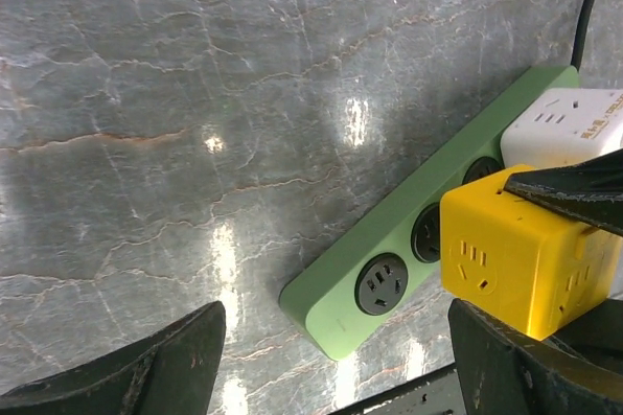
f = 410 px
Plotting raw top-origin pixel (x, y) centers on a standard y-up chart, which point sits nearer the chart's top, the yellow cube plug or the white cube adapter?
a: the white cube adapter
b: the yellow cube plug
b
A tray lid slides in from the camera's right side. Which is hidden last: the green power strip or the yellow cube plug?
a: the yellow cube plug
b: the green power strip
b
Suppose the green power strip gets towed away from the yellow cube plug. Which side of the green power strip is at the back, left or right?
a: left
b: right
b
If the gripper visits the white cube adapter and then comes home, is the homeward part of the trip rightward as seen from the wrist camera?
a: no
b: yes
a
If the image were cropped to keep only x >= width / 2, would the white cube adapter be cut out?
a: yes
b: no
b
